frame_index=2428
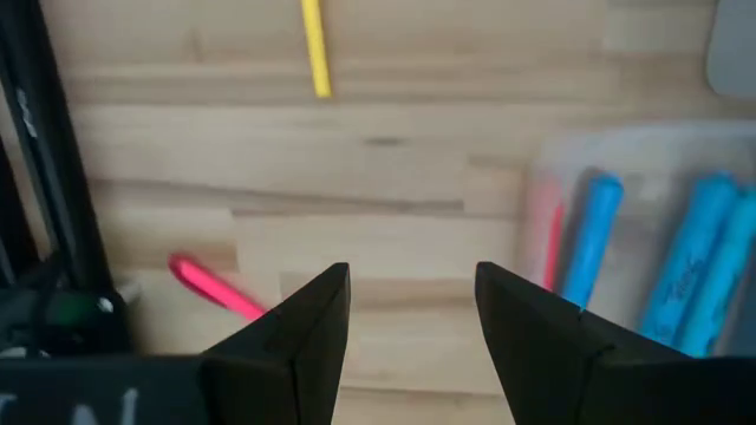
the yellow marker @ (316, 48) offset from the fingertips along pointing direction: 0.132 m
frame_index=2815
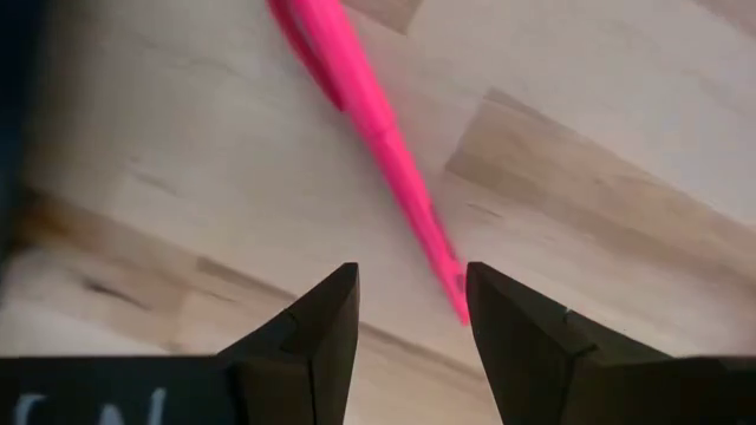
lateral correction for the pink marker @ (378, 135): left
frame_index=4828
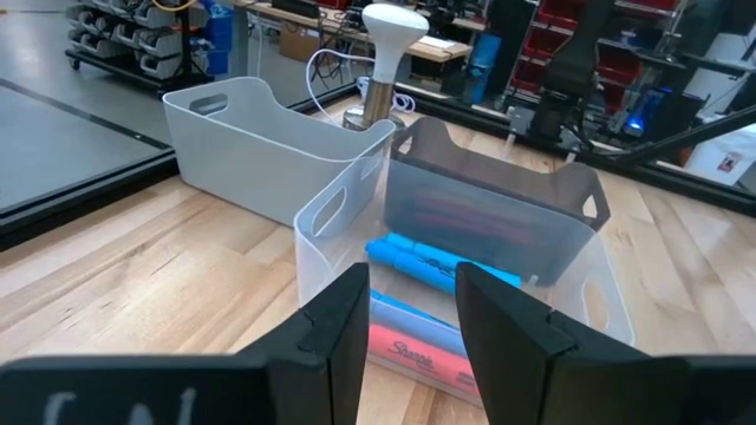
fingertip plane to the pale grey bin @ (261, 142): 0.211 m
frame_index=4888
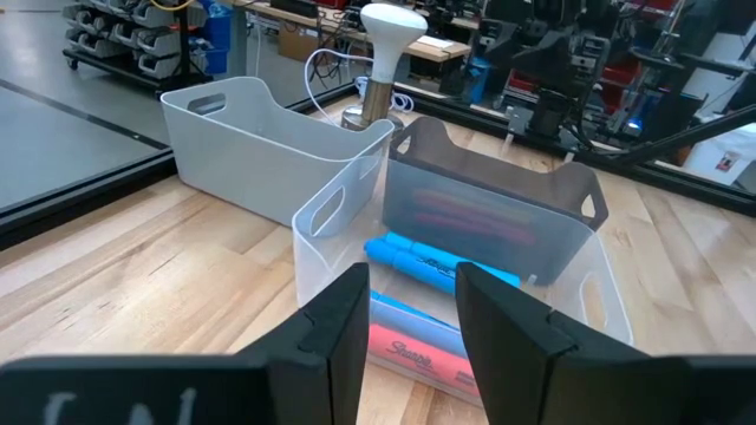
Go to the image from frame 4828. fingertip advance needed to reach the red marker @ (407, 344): 0.101 m
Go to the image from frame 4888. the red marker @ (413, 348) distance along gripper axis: 0.099 m
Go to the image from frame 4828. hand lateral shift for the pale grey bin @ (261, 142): left: 0.107 m
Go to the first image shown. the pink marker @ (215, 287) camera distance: 0.266 m
